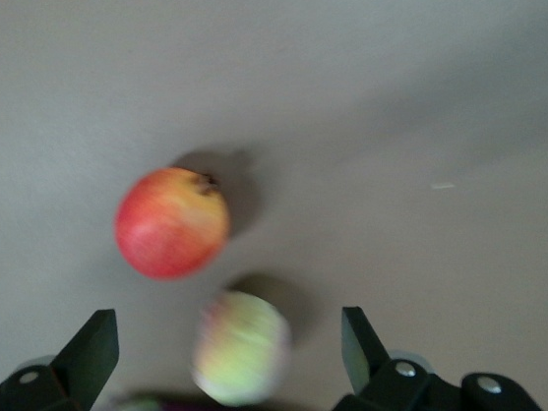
<question>the red fruit how wide
Measure in cm.</question>
<answer>approximately 7.7 centimetres</answer>
